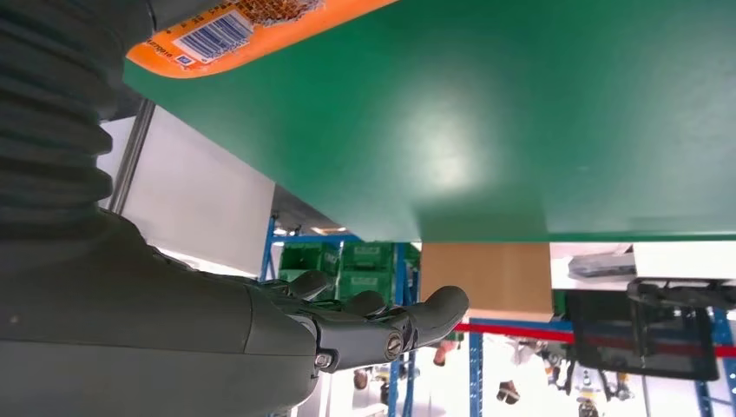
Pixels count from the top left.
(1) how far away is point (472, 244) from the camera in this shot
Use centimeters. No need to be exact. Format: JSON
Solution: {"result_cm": 63}
